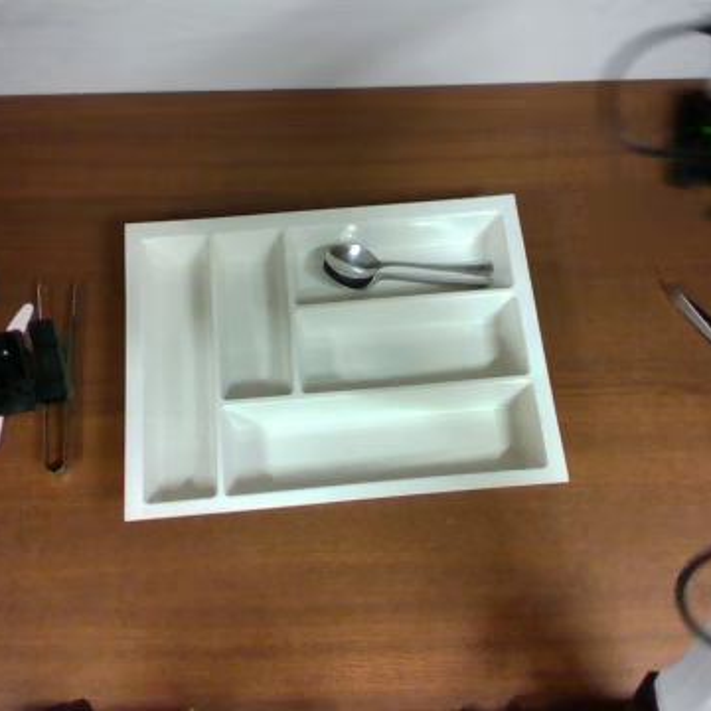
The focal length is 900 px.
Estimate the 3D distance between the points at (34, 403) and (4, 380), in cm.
2.9
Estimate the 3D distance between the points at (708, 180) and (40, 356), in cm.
52.1
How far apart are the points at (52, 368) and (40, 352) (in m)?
0.015
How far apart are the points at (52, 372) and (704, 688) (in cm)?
53.4
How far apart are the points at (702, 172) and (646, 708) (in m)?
0.411
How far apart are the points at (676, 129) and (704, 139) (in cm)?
2.0
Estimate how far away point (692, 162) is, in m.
0.643
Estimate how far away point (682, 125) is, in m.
0.642
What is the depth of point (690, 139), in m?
0.642
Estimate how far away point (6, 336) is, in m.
0.694
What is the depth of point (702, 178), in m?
0.643
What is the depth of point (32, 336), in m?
0.721
